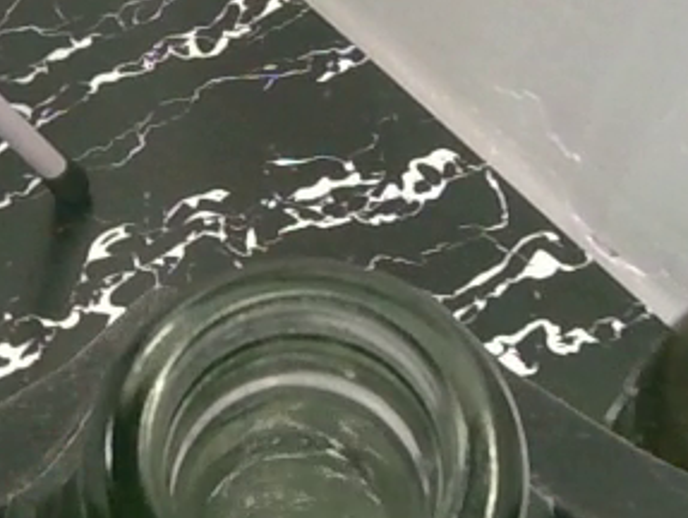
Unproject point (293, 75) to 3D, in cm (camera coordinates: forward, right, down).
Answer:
(53.6, -2.9, -10.6)

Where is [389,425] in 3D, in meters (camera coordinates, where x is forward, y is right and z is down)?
(0.104, 0.005, 0.018)

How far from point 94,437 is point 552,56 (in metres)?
0.40

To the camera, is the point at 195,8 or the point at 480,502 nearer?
the point at 480,502

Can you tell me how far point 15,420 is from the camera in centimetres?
9.2

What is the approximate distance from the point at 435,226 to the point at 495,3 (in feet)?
0.38

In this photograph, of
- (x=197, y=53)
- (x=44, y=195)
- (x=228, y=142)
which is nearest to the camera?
(x=44, y=195)

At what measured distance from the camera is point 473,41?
0.49 m

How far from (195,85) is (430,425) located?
45.1 centimetres

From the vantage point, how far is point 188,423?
0.323 ft

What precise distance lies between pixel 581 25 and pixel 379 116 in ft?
0.43

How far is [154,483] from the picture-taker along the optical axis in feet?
0.29

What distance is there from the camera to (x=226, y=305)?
0.328 ft

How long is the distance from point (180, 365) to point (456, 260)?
38.0 cm

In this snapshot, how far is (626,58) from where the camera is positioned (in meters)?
0.42

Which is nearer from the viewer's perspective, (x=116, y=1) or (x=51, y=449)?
(x=51, y=449)

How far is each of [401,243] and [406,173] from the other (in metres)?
0.05

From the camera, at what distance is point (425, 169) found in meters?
0.50

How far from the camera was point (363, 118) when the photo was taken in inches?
20.54

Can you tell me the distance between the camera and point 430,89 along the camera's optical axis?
0.53m

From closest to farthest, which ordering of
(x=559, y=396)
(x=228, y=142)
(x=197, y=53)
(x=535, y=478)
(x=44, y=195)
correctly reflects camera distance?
(x=535, y=478)
(x=559, y=396)
(x=44, y=195)
(x=228, y=142)
(x=197, y=53)

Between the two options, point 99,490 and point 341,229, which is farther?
point 341,229

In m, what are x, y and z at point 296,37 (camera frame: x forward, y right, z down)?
(0.556, -0.029, -0.133)
